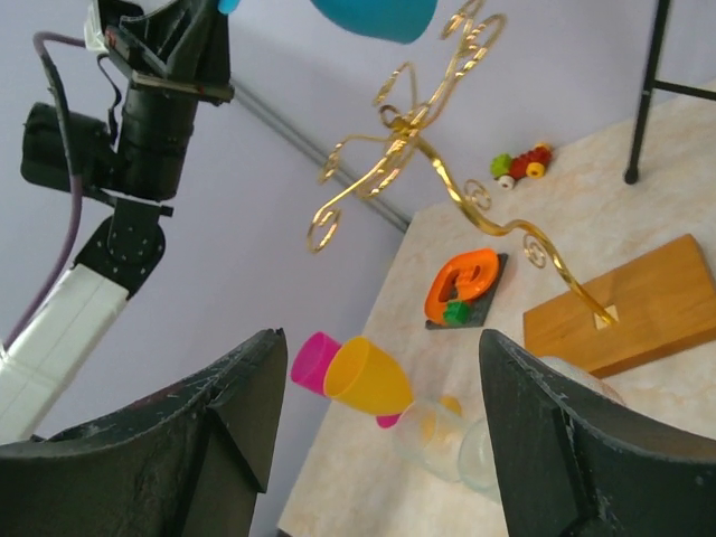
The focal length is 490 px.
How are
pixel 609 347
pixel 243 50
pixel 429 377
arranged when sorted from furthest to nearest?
pixel 243 50 > pixel 429 377 > pixel 609 347

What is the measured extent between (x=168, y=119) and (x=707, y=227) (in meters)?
0.541

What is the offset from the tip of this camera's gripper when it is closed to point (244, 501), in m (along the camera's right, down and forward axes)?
(-0.032, 0.030, -0.040)

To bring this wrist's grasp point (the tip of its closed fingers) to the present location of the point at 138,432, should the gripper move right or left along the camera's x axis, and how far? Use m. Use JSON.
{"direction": "left", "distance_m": 0.039}

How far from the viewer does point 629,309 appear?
1.581 ft

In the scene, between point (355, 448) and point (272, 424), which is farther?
point (355, 448)

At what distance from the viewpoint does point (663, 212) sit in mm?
545

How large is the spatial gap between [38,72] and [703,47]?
0.990 m

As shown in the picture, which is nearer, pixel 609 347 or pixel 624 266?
pixel 609 347

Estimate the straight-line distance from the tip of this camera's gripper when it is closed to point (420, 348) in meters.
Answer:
0.656

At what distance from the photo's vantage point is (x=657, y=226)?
540 millimetres

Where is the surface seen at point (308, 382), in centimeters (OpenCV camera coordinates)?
(-6.7, 15.6, 67.1)

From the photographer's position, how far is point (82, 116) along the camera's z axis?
423 millimetres

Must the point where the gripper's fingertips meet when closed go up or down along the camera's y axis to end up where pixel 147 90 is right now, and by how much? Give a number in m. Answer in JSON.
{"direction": "up", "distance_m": 0.158}

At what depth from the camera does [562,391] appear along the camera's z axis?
9.2 cm

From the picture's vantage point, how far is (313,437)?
0.948 meters

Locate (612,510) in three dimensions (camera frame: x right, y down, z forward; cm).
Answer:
(3.2, 3.1, 5.9)

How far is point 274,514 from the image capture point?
0.886 metres

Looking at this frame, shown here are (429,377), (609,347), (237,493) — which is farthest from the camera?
(429,377)

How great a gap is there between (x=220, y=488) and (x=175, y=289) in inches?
32.69

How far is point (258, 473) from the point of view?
4.62 inches

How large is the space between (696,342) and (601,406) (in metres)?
0.428

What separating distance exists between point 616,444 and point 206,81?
41.1 cm

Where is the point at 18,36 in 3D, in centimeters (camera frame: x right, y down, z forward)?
(-54.7, -37.5, 81.6)

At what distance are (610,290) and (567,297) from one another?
5.5 centimetres

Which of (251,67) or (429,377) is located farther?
(251,67)

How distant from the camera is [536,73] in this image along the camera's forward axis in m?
0.710
